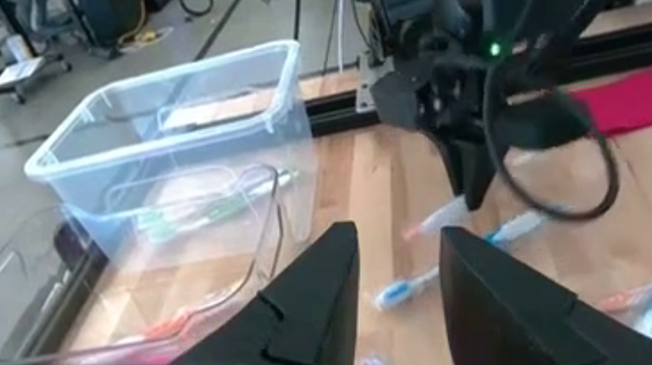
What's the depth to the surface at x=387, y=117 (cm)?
Roughly 43.7 cm.
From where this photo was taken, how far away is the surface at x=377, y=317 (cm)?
Roughly 46.8 cm.
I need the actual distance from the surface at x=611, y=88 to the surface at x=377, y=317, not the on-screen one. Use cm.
Roughly 37.7 cm.
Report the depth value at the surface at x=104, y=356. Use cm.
Roughly 51.1 cm.
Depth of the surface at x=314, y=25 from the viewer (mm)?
Roughly 3329 mm.
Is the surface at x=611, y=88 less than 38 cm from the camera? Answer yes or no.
No.
